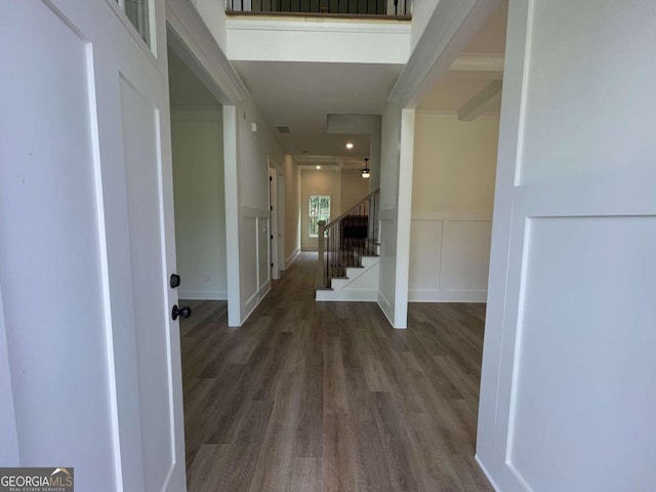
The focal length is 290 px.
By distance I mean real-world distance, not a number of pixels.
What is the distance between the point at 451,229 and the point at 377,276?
4.17 ft

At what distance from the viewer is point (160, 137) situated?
1.08 meters

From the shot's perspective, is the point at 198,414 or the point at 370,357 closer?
the point at 198,414

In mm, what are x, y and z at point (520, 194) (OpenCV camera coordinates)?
(792, -213, 1189)

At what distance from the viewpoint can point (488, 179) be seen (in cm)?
416

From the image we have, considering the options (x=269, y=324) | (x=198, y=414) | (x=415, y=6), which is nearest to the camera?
(x=198, y=414)

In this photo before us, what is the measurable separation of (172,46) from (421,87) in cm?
193

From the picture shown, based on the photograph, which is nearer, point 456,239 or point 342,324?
point 342,324

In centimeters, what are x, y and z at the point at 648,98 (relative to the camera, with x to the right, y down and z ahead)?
(83, -38, 75)

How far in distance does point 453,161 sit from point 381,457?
3807 mm

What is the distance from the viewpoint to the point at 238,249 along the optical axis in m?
3.20

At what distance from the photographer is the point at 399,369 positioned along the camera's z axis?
2416mm

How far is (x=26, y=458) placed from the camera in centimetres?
49

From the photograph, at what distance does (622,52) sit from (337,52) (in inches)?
92.4

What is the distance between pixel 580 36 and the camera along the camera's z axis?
0.92m

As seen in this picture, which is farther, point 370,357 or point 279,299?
point 279,299

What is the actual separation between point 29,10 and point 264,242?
13.6 feet

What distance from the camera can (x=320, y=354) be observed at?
2.65 meters

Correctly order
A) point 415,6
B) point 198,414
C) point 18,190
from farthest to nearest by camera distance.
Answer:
point 415,6 → point 198,414 → point 18,190

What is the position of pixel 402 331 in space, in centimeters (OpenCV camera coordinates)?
(83, 95, 321)

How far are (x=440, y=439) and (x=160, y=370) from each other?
5.07ft

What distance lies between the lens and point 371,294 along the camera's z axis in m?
4.36

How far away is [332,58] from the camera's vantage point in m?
2.66
